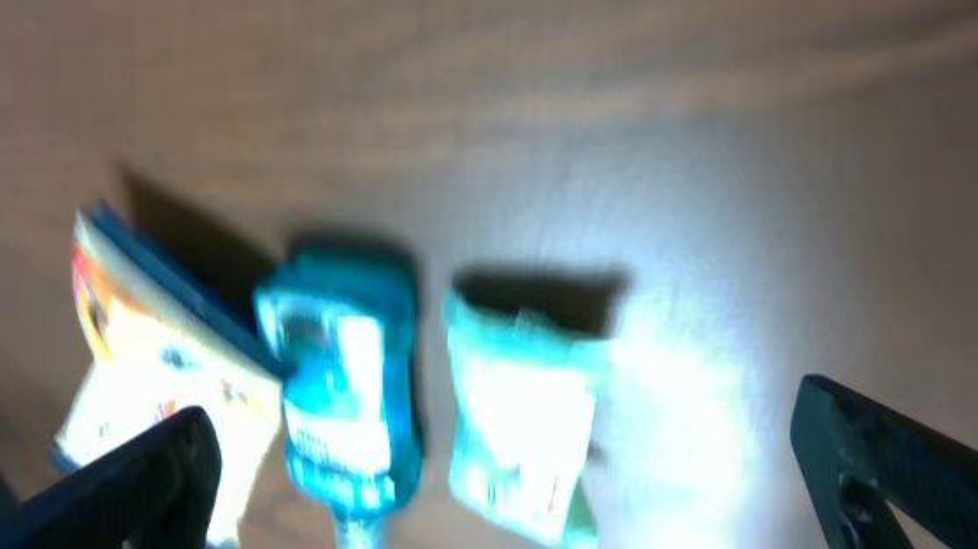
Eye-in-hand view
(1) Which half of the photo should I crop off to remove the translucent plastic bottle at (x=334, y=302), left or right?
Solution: Left
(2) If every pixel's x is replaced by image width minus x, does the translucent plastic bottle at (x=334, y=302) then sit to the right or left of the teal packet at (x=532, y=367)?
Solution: Right
